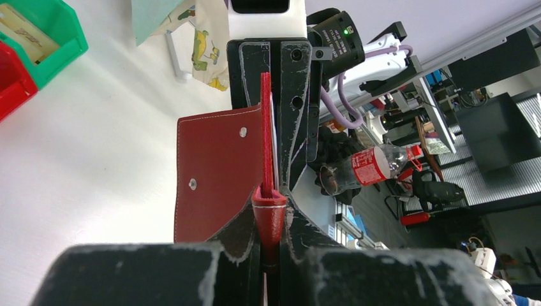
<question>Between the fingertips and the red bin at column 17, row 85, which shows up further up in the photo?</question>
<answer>The red bin at column 17, row 85</answer>
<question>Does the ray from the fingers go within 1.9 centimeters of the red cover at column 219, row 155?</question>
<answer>No</answer>
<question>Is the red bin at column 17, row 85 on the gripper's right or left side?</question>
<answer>Left</answer>
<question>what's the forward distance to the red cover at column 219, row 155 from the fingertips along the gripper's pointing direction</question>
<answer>3.6 centimeters</answer>
